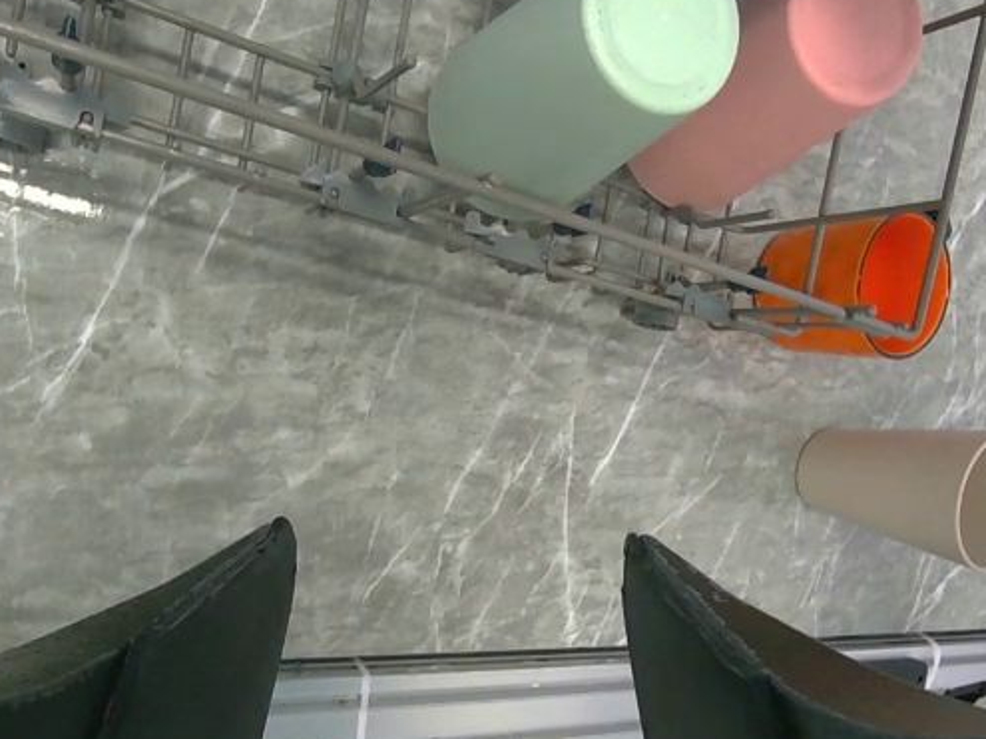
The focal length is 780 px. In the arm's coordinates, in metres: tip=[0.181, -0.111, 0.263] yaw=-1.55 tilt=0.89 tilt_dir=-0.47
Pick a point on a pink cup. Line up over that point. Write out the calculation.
Pink cup: pixel (831, 38)
Going straight down, the gripper lands at: (210, 430)
Offset right in the image ≈ 0.196 m
Offset up in the image ≈ 0.156 m
Image right, in the arm's axes = (cos(yaw), sin(yaw)) = (cos(-1.55), sin(-1.55)) = (0.021, -1.000)
Image up, in the arm's axes = (-sin(yaw), cos(yaw)) = (1.000, 0.021)
Move = offset right × image right + offset up × image up = 0.196 × (0.021, -1.000) + 0.156 × (1.000, 0.021) = (0.160, -0.193) m
New position = tip + move = (0.181, -0.111) + (0.160, -0.193) = (0.341, -0.304) m
Length of the move = √(0.160² + (-0.193)²) = 0.251 m
Lined up before moving (within 0.02 m)? 0.251 ≥ 0.02, so no
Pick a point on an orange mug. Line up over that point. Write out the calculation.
Orange mug: pixel (847, 273)
Going straight down, the gripper lands at: (210, 430)
Offset right in the image ≈ 0.342 m
Offset up in the image ≈ 0.085 m
Image right, in the arm's axes = (cos(yaw), sin(yaw)) = (cos(-1.55), sin(-1.55)) = (0.021, -1.000)
Image up, in the arm's axes = (-sin(yaw), cos(yaw)) = (1.000, 0.021)
Move = offset right × image right + offset up × image up = 0.342 × (0.021, -1.000) + 0.085 × (1.000, 0.021) = (0.092, -0.340) m
New position = tip + move = (0.181, -0.111) + (0.092, -0.340) = (0.273, -0.451) m
Length of the move = √(0.092² + (-0.340)²) = 0.352 m
Lined up before moving (within 0.02 m)? 0.352 ≥ 0.02, so no
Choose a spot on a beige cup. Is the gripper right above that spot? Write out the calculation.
Beige cup: pixel (945, 492)
Going straight down, the gripper lands at: (210, 430)
Offset right in the image ≈ 0.388 m
Offset up in the image ≈ -0.042 m
Image right, in the arm's axes = (cos(yaw), sin(yaw)) = (cos(-1.55), sin(-1.55)) = (0.021, -1.000)
Image up, in the arm's axes = (-sin(yaw), cos(yaw)) = (1.000, 0.021)
Move = offset right × image right + offset up × image up = 0.388 × (0.021, -1.000) + (-0.042) × (1.000, 0.021) = (-0.034, -0.389) m
New position = tip + move = (0.181, -0.111) + (-0.034, -0.389) = (0.147, -0.500) m
Length of the move = √((-0.034)² + (-0.389)²) = 0.390 m
Lined up (within 0.02 m)? 0.390 ≥ 0.02, so no
